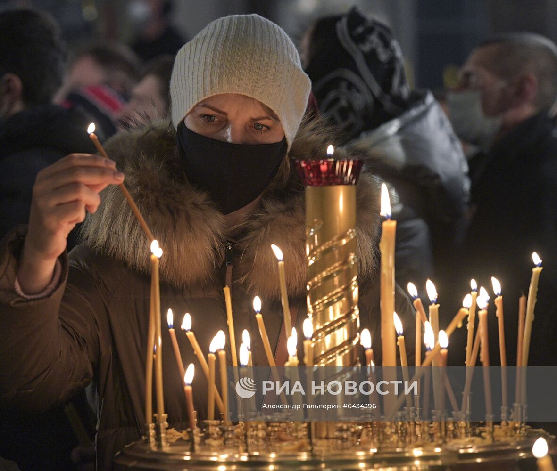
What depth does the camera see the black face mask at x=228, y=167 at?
~1.91 metres

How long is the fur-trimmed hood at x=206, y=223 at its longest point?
~0.45 metres

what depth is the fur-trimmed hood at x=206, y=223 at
~1.91 metres

